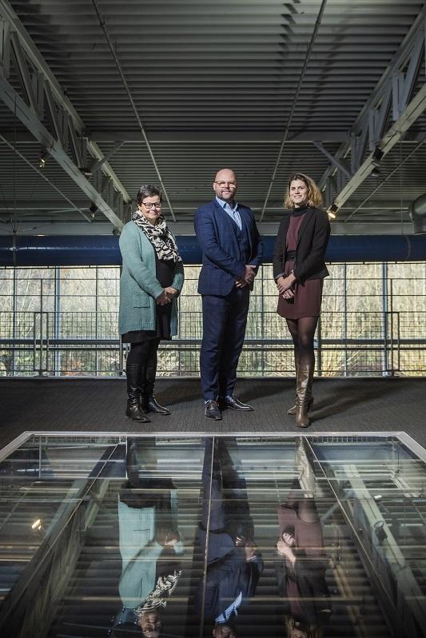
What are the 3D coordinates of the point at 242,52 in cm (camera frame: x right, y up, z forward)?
(25, 227, 507)

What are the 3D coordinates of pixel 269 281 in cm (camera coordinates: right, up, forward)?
(132, 87, 1389)

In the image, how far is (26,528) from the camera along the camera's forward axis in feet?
5.32

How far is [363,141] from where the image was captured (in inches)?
257

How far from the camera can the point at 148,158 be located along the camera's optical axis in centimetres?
834

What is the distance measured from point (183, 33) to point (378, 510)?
13.7 feet

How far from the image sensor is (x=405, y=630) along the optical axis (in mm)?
1081

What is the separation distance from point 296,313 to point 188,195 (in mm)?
7822

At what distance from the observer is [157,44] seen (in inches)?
193

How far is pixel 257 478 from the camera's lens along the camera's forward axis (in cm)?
211

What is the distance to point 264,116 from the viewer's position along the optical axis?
663 centimetres

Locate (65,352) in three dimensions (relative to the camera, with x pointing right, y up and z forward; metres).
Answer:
(-3.21, -0.72, 12.98)

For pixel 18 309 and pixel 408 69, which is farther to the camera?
pixel 18 309

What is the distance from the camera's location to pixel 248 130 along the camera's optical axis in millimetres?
7102

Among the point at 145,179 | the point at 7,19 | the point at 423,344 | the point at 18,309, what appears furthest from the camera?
the point at 18,309

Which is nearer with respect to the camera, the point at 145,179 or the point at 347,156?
the point at 347,156

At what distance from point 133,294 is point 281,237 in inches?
35.0

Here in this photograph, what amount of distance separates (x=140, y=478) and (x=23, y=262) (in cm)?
592

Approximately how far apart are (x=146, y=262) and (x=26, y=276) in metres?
13.0

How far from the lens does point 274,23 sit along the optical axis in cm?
454

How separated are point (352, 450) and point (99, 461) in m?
1.07

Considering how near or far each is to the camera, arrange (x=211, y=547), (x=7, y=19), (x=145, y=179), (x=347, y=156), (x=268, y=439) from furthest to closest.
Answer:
(x=145, y=179) → (x=347, y=156) → (x=7, y=19) → (x=268, y=439) → (x=211, y=547)

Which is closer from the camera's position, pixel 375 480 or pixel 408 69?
pixel 375 480
